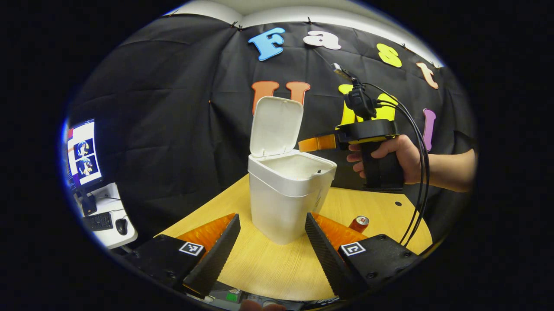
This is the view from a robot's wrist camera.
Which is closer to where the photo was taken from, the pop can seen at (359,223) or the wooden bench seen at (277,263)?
wooden bench

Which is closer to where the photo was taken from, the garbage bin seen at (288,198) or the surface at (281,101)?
garbage bin seen at (288,198)

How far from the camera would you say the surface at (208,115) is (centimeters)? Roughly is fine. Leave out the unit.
72

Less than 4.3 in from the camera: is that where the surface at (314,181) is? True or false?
false

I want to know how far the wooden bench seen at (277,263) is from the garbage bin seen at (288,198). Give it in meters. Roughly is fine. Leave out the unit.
0.23

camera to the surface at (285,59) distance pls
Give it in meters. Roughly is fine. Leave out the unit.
0.56

